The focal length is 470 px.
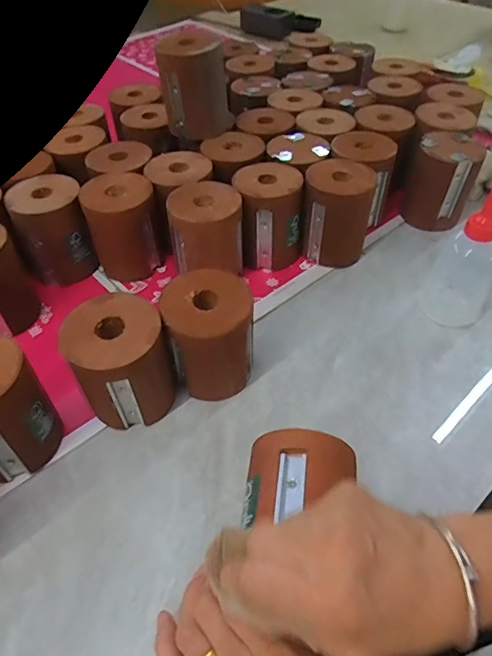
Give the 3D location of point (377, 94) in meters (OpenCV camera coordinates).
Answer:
(0.192, -0.342, 0.685)

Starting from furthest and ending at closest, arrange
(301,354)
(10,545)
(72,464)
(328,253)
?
(328,253), (301,354), (72,464), (10,545)

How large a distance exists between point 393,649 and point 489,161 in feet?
2.067

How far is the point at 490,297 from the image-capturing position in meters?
0.537

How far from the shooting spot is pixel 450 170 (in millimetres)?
560

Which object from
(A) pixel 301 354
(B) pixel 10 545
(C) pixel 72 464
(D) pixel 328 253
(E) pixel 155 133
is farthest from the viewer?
(E) pixel 155 133

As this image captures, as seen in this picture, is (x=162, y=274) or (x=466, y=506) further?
(x=162, y=274)

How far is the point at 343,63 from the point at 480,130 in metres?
0.265

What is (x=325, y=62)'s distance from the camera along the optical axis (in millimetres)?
769

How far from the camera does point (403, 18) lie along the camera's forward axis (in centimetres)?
117.4

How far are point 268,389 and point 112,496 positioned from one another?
0.167 m

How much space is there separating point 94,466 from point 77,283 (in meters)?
0.250

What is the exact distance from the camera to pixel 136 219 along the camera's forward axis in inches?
20.15

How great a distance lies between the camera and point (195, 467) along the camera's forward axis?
1.304ft

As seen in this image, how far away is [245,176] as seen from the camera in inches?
20.83

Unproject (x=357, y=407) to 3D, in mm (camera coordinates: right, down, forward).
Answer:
(104, 74, 436)

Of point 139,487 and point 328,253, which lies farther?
point 328,253

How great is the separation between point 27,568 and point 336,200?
1.452 ft

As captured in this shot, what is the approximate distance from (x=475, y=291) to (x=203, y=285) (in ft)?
1.048

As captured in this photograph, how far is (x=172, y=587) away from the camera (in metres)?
0.338

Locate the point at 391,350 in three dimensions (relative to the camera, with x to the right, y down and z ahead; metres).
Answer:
(0.152, 0.023, 0.489)

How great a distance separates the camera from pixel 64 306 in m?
0.538

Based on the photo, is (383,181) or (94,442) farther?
(383,181)
